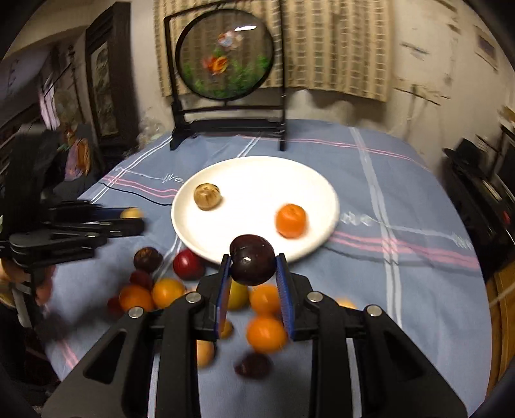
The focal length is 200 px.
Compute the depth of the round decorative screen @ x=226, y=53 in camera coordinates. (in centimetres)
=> 41.5 centimetres
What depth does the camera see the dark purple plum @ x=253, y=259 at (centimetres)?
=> 11.1 centimetres
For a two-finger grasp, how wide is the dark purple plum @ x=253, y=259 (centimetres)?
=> 2.6 centimetres
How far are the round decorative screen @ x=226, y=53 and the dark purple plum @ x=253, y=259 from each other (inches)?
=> 21.9 inches
